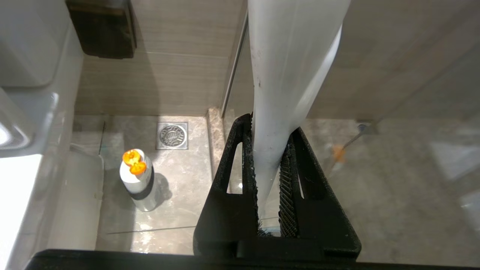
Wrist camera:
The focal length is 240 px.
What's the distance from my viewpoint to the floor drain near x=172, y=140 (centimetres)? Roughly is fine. About 78 centimetres from the camera.
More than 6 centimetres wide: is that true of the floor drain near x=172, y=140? yes
